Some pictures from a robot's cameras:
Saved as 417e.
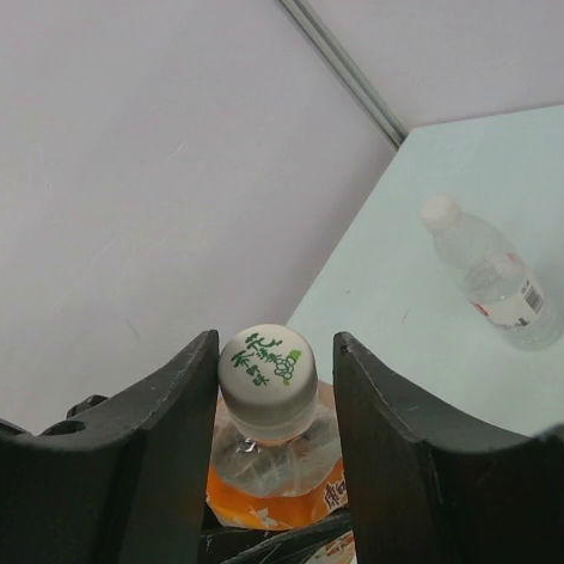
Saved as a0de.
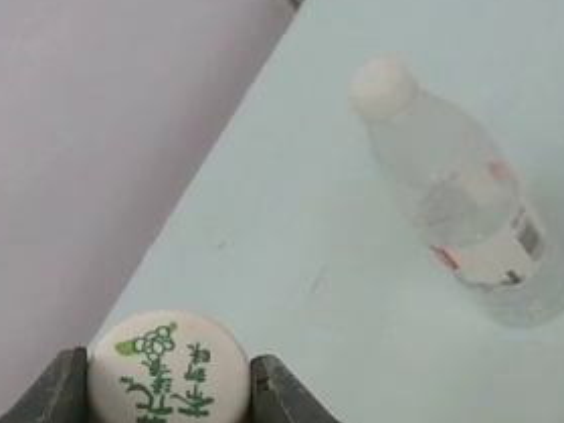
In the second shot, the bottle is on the right.
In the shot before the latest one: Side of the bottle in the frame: right.
